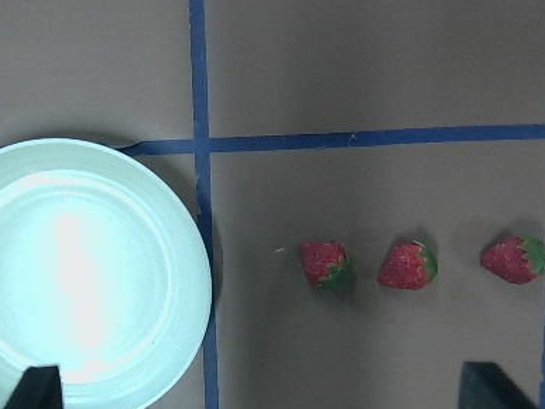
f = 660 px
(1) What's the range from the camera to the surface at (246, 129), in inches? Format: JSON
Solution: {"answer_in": 17.2}
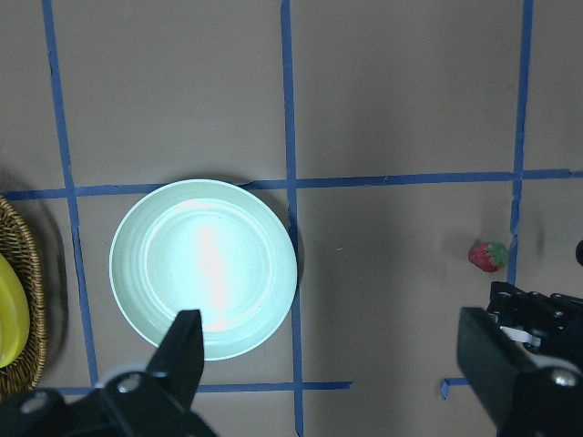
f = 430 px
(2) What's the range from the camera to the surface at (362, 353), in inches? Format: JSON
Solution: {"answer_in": 19.1}
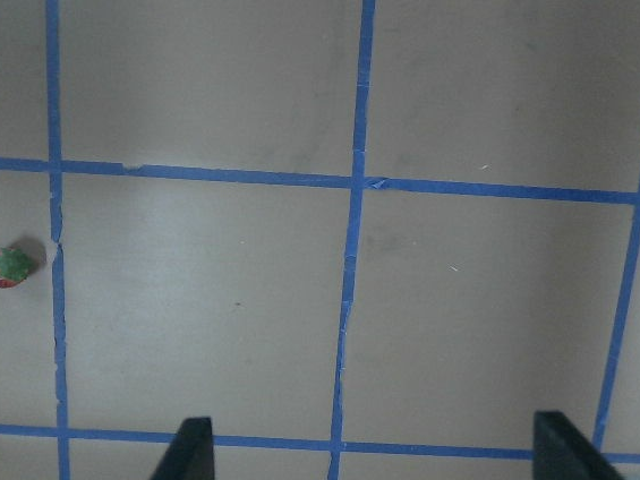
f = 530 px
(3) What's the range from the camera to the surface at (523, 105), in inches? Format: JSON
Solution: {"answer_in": 16.2}
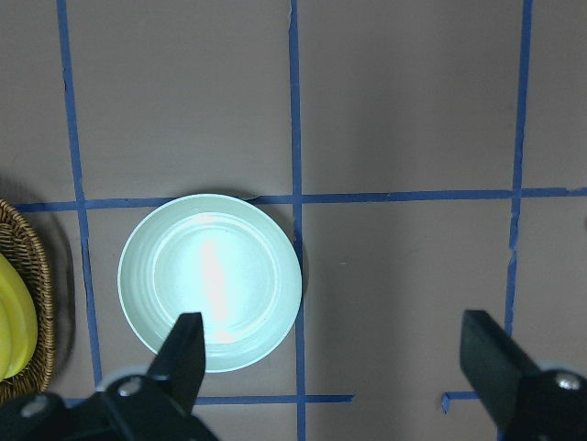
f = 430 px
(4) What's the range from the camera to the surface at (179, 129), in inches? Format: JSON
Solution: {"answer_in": 18.0}
